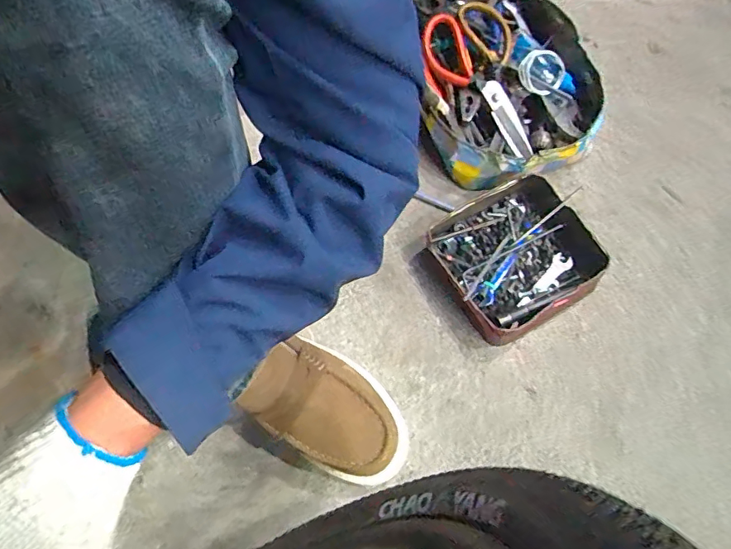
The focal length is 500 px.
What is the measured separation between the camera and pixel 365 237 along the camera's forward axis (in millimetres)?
299

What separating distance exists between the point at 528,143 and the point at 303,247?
458mm

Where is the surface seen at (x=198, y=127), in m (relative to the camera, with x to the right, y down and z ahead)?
(-0.072, -0.063, 0.217)

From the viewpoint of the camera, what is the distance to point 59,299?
2.066 ft

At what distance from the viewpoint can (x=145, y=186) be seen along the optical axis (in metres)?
0.222

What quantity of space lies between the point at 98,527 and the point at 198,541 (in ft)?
0.985

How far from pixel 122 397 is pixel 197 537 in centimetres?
33.4

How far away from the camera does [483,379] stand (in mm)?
550

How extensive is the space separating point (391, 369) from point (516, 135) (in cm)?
33.7

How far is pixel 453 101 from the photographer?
2.172 feet

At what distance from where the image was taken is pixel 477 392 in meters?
0.546

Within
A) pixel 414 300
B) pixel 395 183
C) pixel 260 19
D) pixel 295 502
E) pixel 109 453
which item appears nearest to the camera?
pixel 260 19

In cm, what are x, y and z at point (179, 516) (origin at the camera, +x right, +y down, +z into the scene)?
(-19.3, 25.1, 52.3)

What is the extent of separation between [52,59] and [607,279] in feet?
1.842

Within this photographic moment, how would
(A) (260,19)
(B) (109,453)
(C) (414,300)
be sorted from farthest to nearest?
(C) (414,300) → (B) (109,453) → (A) (260,19)

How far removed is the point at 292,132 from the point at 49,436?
0.648ft

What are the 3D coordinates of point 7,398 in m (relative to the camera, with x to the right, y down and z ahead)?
(-0.421, 0.146, 0.594)

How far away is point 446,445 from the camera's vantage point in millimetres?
526

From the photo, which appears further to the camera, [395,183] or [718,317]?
[718,317]

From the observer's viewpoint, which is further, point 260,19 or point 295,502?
point 295,502

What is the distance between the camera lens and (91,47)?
16.0cm

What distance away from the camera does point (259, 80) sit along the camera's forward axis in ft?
0.840

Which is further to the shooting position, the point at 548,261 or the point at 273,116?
the point at 548,261
